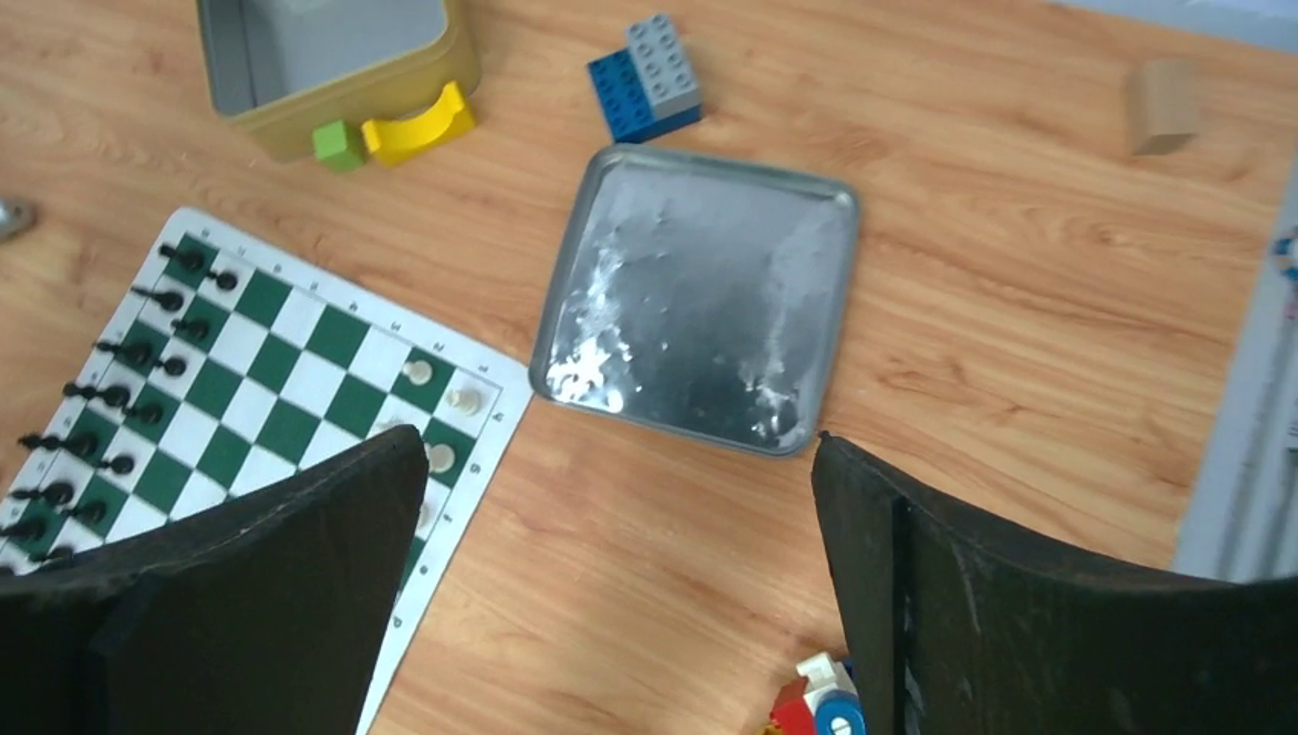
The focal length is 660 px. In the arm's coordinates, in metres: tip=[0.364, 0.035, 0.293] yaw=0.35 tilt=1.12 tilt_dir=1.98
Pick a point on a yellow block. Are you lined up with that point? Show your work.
Yellow block: at (398, 138)
Spot straight below the gripper: (688, 495)
Error right in the picture ≈ -0.207 m
Error up in the picture ≈ 0.256 m
Picture right, in the arm's axes = (cos(yaw), sin(yaw)) = (cos(0.35), sin(0.35)) = (0.939, 0.343)
Picture up, in the arm's axes = (-sin(yaw), cos(yaw)) = (-0.343, 0.939)
Move = error right × picture right + error up × picture up = -0.207 × (0.939, 0.343) + 0.256 × (-0.343, 0.939) = (-0.282, 0.169) m
Goal = tip + move = (0.364, 0.035) + (-0.282, 0.169) = (0.082, 0.204) m
Length of the move = √((-0.282)² + 0.169²) = 0.329 m
Lined up (within 0.02 m)? 0.329 ≥ 0.02, so no
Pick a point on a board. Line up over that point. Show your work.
Board: at (308, 352)
Spot straight below the gripper: (688, 495)
Error right in the picture ≈ -0.271 m
Error up in the picture ≈ 0.101 m
Picture right, in the arm's axes = (cos(yaw), sin(yaw)) = (cos(0.35), sin(0.35)) = (0.939, 0.343)
Picture up, in the arm's axes = (-sin(yaw), cos(yaw)) = (-0.343, 0.939)
Move = error right × picture right + error up × picture up = -0.271 × (0.939, 0.343) + 0.101 × (-0.343, 0.939) = (-0.289, 0.002) m
Goal = tip + move = (0.364, 0.035) + (-0.289, 0.002) = (0.075, 0.037) m
Length of the move = √((-0.289)² + 0.002²) = 0.289 m
Lined up before the move (within 0.02 m)? 0.289 ≥ 0.02, so no
